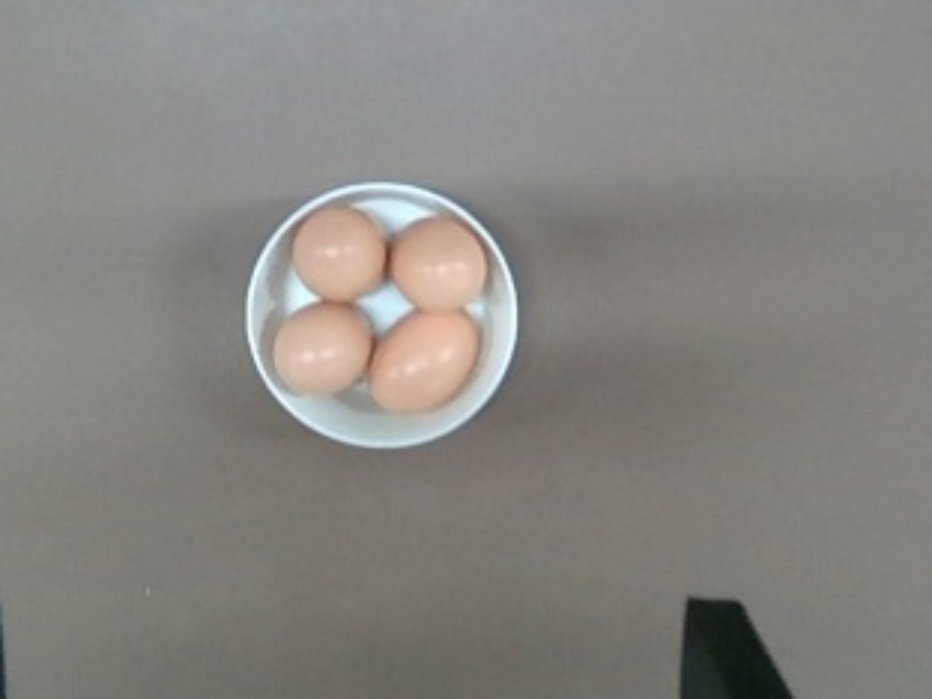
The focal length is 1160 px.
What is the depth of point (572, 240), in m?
0.550
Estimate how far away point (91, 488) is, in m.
0.565
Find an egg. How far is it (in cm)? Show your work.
Pixel: (425, 359)
Endpoints: (371, 362), (473, 362)
Size in pixels = 473 - 371 = 102 px
Actual size ≈ 4.5 cm
Distance from the camera = focal length × actual size / size in pixels = 1160 × 4.5 / 102 = 51.2 cm
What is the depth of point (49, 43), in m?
0.535
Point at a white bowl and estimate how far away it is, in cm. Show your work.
Pixel: (345, 419)
Endpoints: (249, 315), (515, 315)
Size in pixels = 515 - 249 = 266 px
Actual size ≈ 12.0 cm
Distance from the camera = focal length × actual size / size in pixels = 1160 × 12.0 / 266 = 52.3 cm
